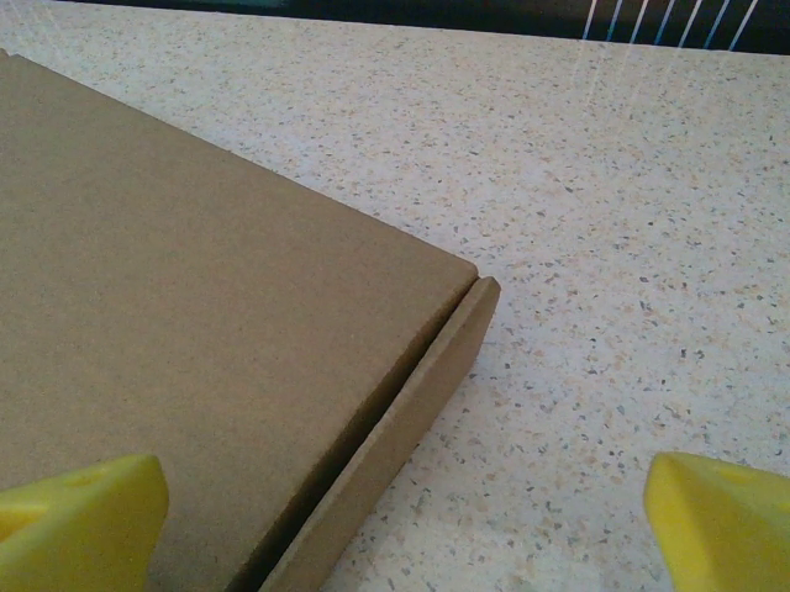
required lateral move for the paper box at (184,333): left
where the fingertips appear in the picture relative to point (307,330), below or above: below
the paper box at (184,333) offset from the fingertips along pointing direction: 49 millimetres
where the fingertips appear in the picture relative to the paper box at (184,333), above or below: below
